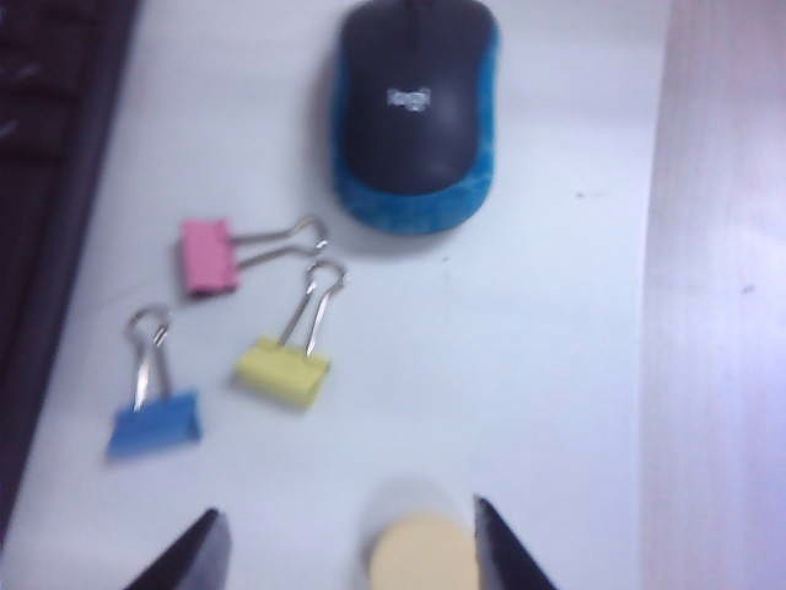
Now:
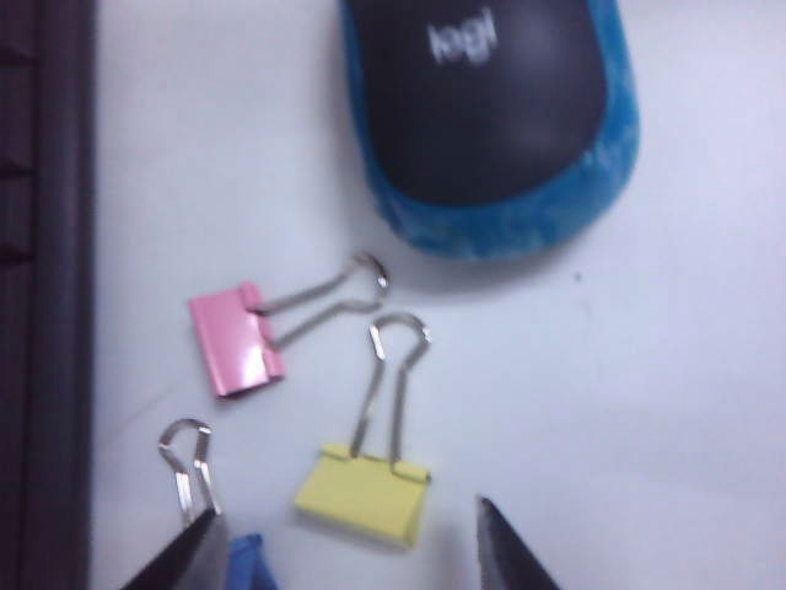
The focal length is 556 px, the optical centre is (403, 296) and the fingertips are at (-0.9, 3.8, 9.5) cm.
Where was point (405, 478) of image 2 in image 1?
[312, 365]
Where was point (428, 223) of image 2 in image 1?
[366, 198]
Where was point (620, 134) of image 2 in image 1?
[481, 175]
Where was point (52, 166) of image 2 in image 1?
[90, 100]
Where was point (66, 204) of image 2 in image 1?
[93, 131]
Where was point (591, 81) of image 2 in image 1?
[469, 143]
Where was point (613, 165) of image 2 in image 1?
[475, 191]
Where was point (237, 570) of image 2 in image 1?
[179, 412]
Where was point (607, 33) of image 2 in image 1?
[483, 120]
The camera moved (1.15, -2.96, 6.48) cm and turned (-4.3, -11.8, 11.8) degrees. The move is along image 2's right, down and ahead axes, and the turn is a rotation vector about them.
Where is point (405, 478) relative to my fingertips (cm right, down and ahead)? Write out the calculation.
In image 1: (312, 365)
Lens distortion: small
With the camera's turn undone = (312, 365) rotated by (4.3, 11.8, -11.8) degrees = (438, 328)
Disparity in y = 328 − 478 = -150 px
Pixels from centre = 328 − 296 = 32 px
Depth = (focal length × move down − pixels from centre × move ahead) / disparity = (556 × (-2.96) − 32 × 6.48) / (-150) = (-1645.76 − 207.36) / (-150) = -1853.12 / (-150) = 12.4 cm
Right of the camera = (x − centre x) × depth / focal length = (405 − 403) × 12.4 / 556 = 0.0 cm
Down from the camera = (y − centre y) × depth / focal length = (478 − 296) × 12.4 / 556 = 4.1 cm
From the fingertips = (right, down, depth) − fingertips = (0.0, 4.1, 12.4) − (-0.9, 3.8, 9.5) = (0.9, 0.3, 2.9) cm
Between the fingers? no
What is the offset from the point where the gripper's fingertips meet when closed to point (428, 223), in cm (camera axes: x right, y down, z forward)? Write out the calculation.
In image 1: (366, 198)
Lens distortion: small
With the camera's turn undone = (366, 198) rotated by (4.3, 11.8, -11.8) degrees = (456, 152)
Disparity in y = 152 − 223 = -71 px
Pixels from centre = 152 − 296 = -144 px
Depth = (focal length × move down − pixels from centre × move ahead) / disparity = (556 × (-2.96) − (-144) × 6.48) / (-71) = (-1645.76 − (-933.12)) / (-71) = -712.64 / (-71) = 10.0 cm
Right of the camera = (x − centre x) × depth / focal length = (428 − 403) × 10.0 / 556 = 0.4 cm
Down from the camera = (y − centre y) × depth / focal length = (223 − 296) × 10.0 / 556 = -1.3 cm
From the fingertips = (right, down, depth) − fingertips = (0.4, -1.3, 10.0) − (-0.9, 3.8, 9.5) = (1.3, -5.1, 0.5) cm
Between the fingers? no
